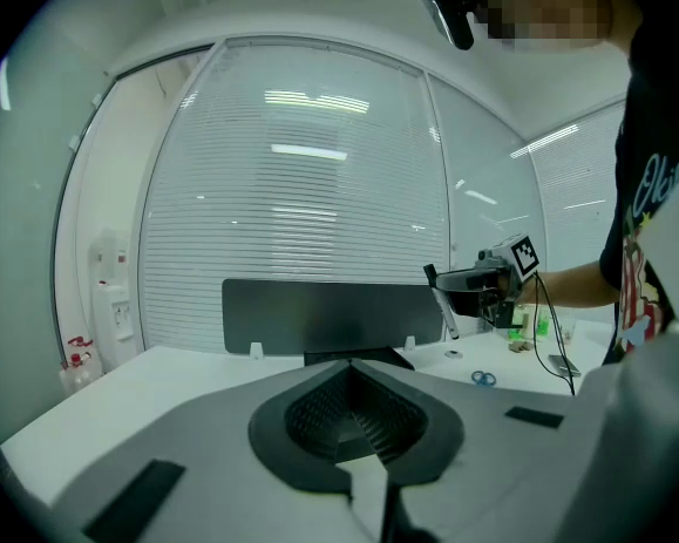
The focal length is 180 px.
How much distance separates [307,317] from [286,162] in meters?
0.533

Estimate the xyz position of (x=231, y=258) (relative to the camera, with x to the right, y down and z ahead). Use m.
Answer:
(-0.343, -0.042, 0.517)

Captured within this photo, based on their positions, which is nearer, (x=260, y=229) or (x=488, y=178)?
(x=260, y=229)

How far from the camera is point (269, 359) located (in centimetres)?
49.9

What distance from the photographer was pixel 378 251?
2.042 ft

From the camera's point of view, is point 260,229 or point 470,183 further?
point 470,183

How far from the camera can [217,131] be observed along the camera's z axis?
49.5 centimetres

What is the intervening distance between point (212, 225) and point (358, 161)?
1.851 feet

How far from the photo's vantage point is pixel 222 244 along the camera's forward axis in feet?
1.673

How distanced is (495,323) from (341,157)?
680 millimetres

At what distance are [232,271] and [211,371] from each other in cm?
30.1

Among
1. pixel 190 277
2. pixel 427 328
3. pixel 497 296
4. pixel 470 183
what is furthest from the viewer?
pixel 470 183

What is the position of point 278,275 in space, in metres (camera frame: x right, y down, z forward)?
(-0.194, 0.011, 0.548)

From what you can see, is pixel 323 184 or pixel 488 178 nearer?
pixel 323 184

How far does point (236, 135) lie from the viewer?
0.513m

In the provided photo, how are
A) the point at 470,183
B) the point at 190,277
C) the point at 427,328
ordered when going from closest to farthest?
the point at 190,277, the point at 427,328, the point at 470,183

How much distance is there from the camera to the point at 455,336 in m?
0.263

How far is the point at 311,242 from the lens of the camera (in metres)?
0.572

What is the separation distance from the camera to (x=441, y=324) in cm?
64.5

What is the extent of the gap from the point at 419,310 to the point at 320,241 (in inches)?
17.27

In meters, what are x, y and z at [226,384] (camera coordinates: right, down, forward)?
(-0.280, 0.276, 0.352)

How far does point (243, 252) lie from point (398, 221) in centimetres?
55.7

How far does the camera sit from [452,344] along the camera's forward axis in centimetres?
63.7
